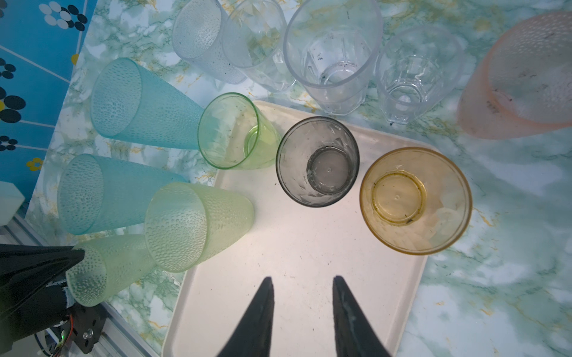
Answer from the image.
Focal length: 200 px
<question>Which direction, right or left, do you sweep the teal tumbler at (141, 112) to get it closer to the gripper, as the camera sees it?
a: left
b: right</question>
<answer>b</answer>
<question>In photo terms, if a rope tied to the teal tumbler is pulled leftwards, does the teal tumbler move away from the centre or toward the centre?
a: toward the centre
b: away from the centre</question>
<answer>b</answer>
